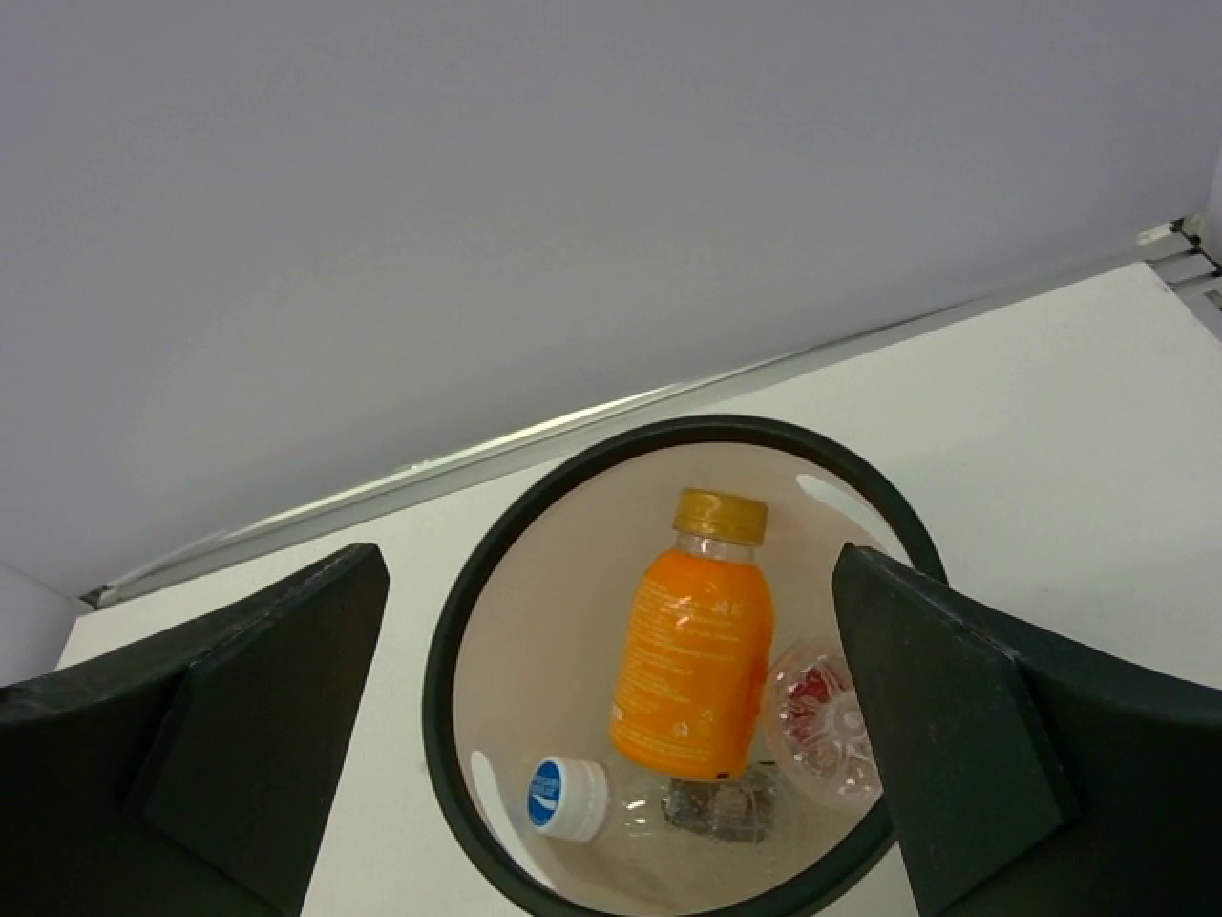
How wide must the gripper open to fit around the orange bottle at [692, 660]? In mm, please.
Close to 61 millimeters.
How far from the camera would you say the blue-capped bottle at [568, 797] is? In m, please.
Its depth is about 0.295 meters.
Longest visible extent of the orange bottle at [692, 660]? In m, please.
It's about 0.117 meters long.
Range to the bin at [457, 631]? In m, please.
I'd say 0.308 meters.
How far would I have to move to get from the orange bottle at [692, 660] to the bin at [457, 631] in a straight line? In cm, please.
My estimate is 9.6 centimeters.
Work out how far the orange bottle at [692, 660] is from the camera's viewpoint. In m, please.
It's about 0.304 meters away.
